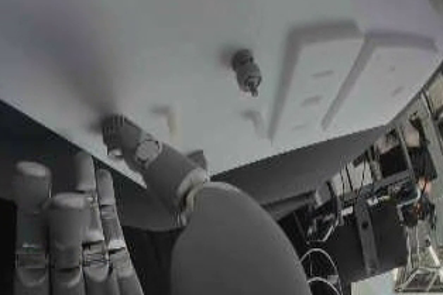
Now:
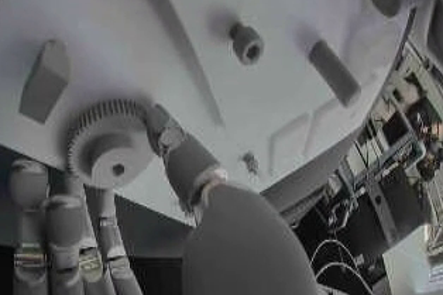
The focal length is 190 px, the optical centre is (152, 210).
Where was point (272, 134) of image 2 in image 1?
[295, 30]
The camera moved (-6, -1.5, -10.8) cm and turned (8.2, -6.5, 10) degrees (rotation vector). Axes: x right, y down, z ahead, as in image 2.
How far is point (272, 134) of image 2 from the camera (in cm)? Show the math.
Same point in image 1: (295, 30)
Lens distortion: too large to triangulate
Estimated depth ≈ 17.8 cm
